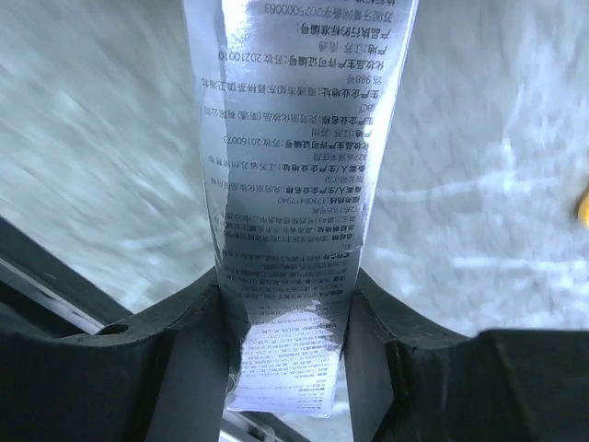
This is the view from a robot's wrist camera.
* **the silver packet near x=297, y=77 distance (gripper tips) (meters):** 0.088
